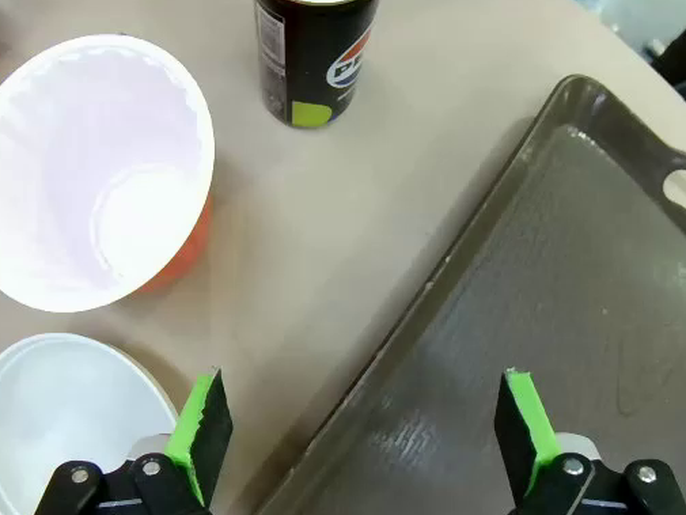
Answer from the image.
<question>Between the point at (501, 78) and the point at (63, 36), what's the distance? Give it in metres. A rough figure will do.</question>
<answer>0.28 metres.</answer>
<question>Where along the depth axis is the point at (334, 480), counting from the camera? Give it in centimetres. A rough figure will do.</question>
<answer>24 centimetres.</answer>
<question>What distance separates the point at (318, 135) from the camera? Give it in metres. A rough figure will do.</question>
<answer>0.26 metres.</answer>
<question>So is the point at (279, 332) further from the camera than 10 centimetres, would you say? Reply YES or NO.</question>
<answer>YES.</answer>
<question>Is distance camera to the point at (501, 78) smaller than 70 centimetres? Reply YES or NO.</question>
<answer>YES.</answer>
